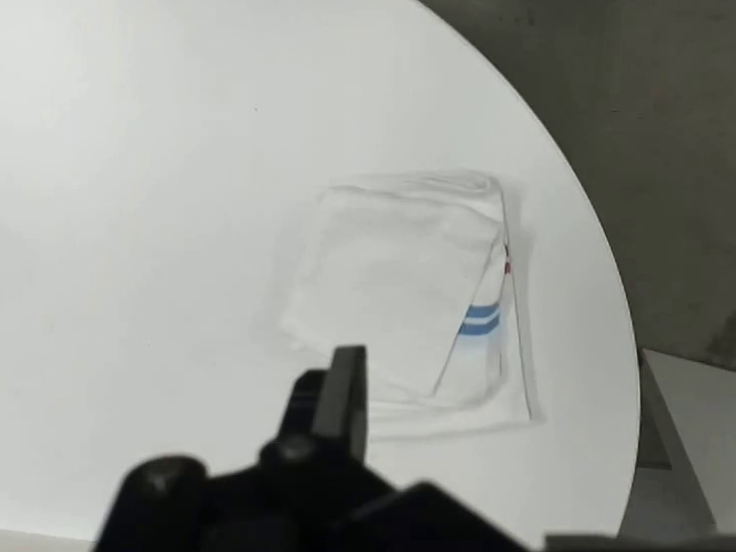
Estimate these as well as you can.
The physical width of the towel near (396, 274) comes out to 8.5 inches.
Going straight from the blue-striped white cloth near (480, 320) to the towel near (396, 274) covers 3.2 inches.
